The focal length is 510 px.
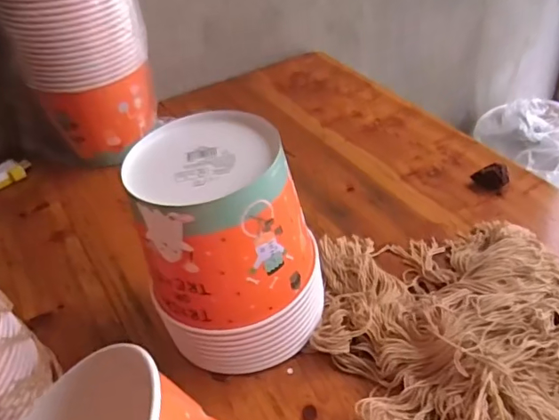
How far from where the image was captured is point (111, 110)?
2.371 ft

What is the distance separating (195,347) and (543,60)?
1.342m

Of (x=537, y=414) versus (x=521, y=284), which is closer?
(x=537, y=414)

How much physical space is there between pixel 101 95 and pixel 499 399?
0.600 m

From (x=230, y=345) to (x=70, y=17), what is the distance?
1.438ft

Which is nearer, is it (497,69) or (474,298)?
(474,298)

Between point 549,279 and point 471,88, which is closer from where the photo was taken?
point 549,279

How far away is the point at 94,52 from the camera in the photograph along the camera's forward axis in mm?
661

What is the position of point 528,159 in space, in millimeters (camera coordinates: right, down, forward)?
(576, -116, 1151)

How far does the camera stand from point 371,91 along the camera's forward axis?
2.821ft

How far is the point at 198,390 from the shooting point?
48.1 cm

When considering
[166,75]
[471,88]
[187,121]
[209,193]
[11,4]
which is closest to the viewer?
[209,193]

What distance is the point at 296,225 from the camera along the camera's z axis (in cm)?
44.0

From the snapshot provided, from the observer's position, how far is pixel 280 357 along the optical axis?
490mm

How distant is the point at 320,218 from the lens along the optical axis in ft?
2.050

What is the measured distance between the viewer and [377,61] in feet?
3.568

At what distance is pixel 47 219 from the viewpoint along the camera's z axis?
0.693 m

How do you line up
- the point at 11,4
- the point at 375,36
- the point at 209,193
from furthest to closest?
1. the point at 375,36
2. the point at 11,4
3. the point at 209,193

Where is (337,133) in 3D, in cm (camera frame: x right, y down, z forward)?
(8.8, -11.5, 76.8)

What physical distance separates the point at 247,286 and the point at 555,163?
97.6cm

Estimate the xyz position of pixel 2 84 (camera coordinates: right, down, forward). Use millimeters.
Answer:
(-396, -180, 747)

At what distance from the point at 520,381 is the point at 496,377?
0.110 ft

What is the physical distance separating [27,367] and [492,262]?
0.442m
